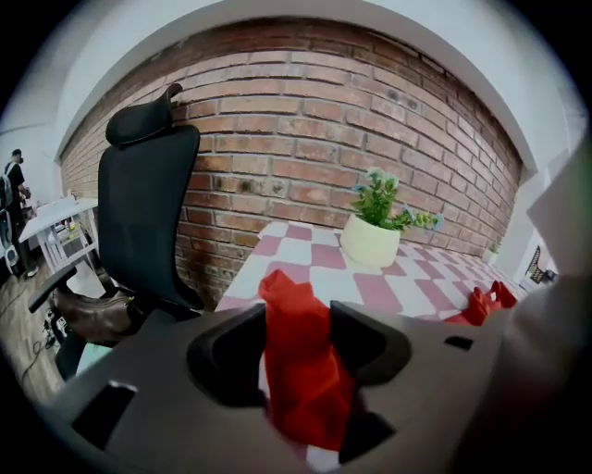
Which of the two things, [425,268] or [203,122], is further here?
[203,122]

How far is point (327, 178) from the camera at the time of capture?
0.37m

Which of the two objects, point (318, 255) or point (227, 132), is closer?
point (318, 255)

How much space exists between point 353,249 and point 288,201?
232mm

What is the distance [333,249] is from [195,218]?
468mm

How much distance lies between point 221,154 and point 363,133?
40.6 centimetres

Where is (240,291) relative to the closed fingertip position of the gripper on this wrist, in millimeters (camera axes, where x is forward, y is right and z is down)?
(45, -77, 13)

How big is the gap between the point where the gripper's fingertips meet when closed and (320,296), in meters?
0.07

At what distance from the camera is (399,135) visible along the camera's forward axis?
11.74 inches

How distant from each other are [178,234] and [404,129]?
33.94 inches

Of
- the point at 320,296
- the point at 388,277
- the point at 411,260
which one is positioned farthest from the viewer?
the point at 411,260

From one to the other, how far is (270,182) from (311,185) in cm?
11.5

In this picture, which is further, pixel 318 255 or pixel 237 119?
pixel 237 119

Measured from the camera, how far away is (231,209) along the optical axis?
0.41m

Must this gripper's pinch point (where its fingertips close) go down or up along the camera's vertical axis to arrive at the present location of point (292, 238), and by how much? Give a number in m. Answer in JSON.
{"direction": "up", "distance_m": 0.049}

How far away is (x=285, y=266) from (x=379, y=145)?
0.41 meters

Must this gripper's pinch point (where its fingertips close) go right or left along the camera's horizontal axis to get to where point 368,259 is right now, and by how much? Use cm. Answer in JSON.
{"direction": "right", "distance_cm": 12.5}

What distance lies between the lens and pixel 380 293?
0.595 ft

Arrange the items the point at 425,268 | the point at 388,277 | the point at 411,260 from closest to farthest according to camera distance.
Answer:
1. the point at 388,277
2. the point at 425,268
3. the point at 411,260

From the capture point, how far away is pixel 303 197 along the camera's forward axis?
0.39 m

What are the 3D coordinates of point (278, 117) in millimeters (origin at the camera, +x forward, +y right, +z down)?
(307, -49, -321)

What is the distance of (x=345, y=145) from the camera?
1.077 feet

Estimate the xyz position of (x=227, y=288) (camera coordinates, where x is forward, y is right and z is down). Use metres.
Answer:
(0.544, -0.300, 0.224)

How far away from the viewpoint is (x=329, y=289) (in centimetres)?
18.2

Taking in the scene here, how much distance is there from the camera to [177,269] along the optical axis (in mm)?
534

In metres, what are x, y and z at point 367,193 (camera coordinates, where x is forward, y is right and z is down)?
(0.237, 0.131, -0.081)

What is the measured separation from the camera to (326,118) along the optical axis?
0.30 m
